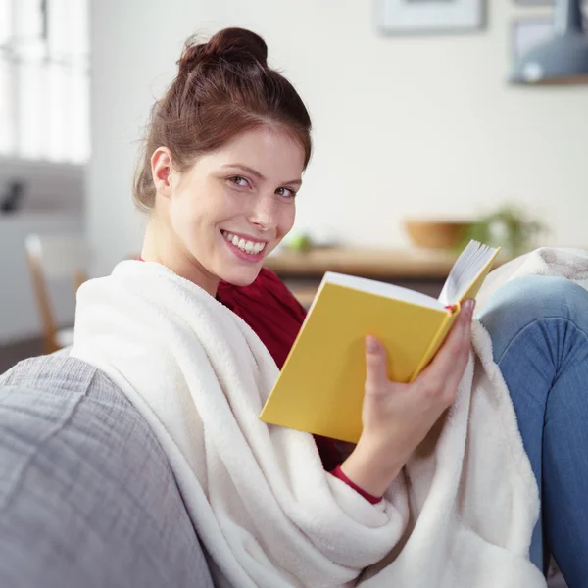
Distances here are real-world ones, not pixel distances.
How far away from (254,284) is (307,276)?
71.0 inches

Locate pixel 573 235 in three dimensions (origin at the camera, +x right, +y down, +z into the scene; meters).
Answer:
(1.23, -0.26, 3.79)

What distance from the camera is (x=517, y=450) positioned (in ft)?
3.27

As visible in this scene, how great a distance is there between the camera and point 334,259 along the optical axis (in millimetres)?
3223

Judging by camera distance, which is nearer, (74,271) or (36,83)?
(74,271)

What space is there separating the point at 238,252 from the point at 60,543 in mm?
522

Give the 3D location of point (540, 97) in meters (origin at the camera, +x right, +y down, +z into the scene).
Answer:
(1.08, -0.86, 3.75)

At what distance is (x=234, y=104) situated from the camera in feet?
3.58

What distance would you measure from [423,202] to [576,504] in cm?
302

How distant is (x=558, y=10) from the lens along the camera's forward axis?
2.89 meters

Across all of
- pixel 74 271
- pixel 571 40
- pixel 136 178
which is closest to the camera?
pixel 136 178

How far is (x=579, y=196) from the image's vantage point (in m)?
3.77

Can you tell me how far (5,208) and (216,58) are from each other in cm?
403

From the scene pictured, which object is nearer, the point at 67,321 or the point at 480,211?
the point at 480,211

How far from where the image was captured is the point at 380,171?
397cm

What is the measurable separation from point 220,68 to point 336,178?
2905mm

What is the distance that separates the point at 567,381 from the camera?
3.36ft

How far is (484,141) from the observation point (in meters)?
3.84

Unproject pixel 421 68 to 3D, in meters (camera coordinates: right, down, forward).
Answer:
(0.58, -1.02, 3.87)

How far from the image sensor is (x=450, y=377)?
93cm

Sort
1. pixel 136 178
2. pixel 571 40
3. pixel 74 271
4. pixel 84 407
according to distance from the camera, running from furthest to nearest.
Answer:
pixel 74 271, pixel 571 40, pixel 136 178, pixel 84 407

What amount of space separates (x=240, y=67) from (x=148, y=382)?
1.50ft

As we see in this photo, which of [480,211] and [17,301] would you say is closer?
[480,211]
